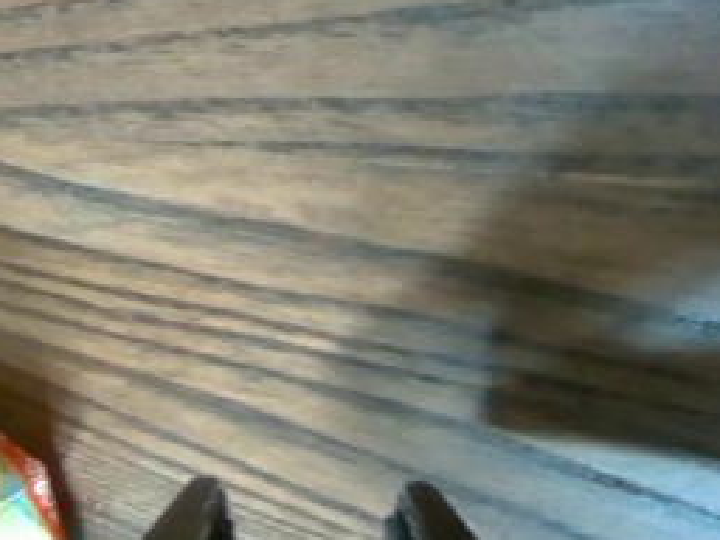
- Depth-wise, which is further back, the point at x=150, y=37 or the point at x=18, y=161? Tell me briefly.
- The point at x=18, y=161, it's more distant.
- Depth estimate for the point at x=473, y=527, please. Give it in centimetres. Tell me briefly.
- Maybe 11.6 cm.
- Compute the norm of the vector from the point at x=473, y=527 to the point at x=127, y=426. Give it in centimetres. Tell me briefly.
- Best guess: 6.1 cm.
